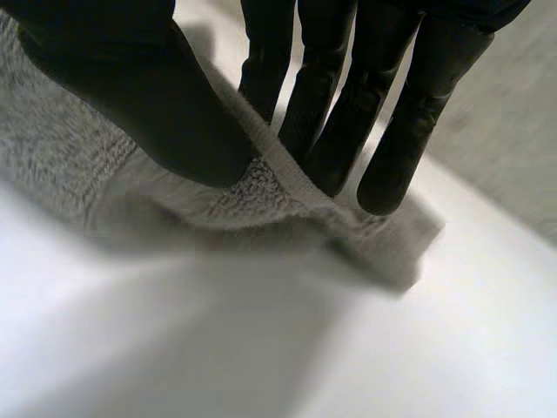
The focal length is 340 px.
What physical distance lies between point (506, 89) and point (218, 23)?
0.525m

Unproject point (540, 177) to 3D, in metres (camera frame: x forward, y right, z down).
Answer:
(0.500, 0.391, -0.043)

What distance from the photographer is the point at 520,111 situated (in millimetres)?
498

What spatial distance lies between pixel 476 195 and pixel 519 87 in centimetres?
16.6

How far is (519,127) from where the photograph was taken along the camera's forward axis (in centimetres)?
50.3

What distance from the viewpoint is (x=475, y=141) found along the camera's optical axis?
540mm

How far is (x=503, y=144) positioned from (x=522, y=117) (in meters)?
0.045

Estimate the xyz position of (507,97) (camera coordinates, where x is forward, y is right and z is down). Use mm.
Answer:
(503, 345, -161)

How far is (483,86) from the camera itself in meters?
0.518

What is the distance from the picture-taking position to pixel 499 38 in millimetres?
494

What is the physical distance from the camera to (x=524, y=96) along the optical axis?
0.491m

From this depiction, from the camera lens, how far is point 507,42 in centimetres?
48.9

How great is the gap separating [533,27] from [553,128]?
0.466 feet

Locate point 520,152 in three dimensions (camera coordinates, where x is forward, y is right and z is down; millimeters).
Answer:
(508, 368, -80)

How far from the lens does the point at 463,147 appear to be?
55.2 cm

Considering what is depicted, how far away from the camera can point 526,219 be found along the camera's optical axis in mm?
521
